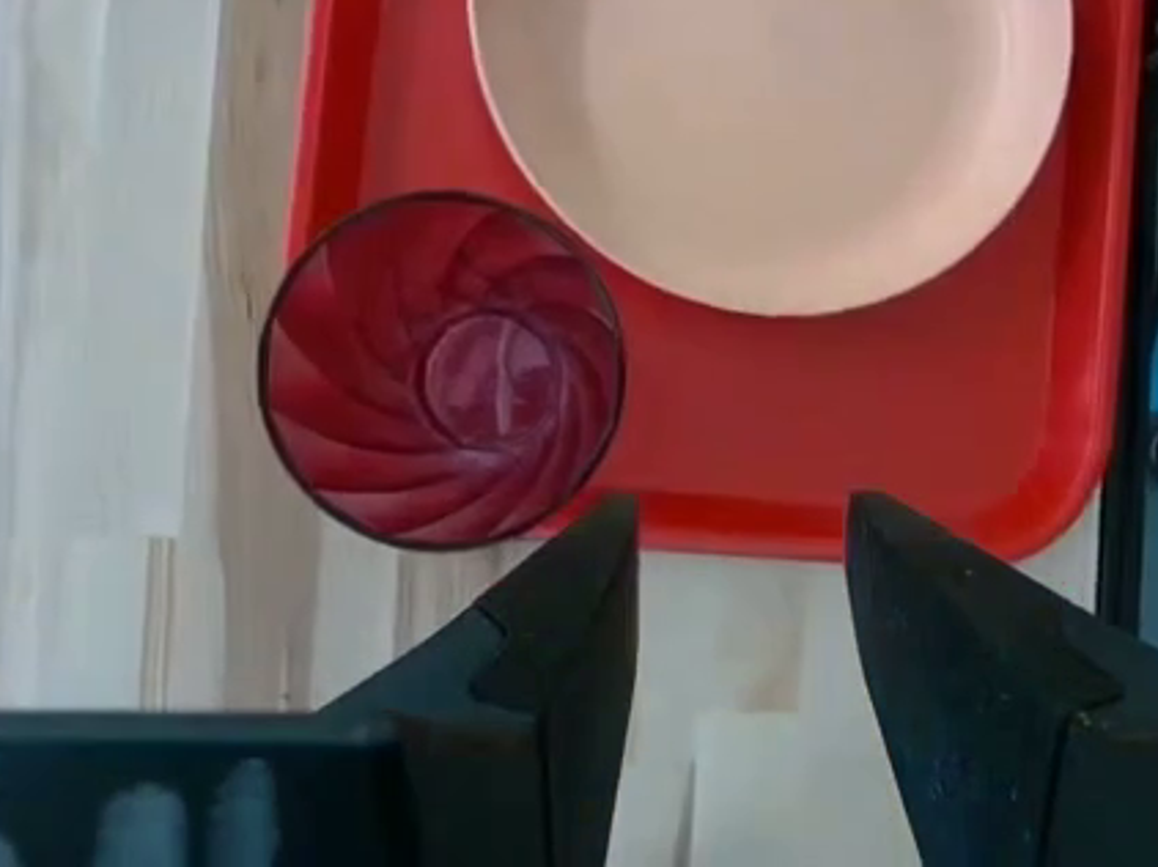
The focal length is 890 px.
depth to the dark-red cup ... 9.4 inches
the dark-red cup width, estimated ... 3.6 inches
camera-to-tray distance ... 16.0 inches
